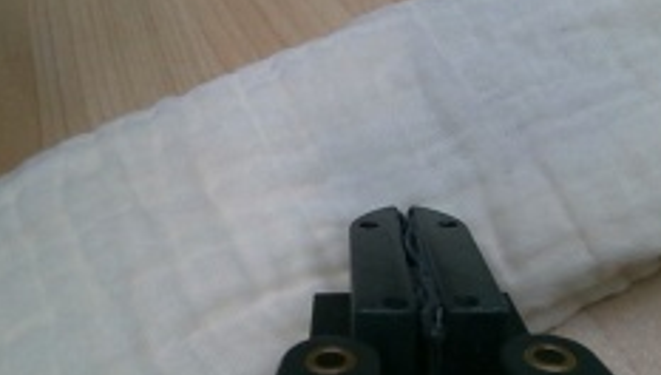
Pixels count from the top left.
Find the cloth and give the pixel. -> (319, 186)
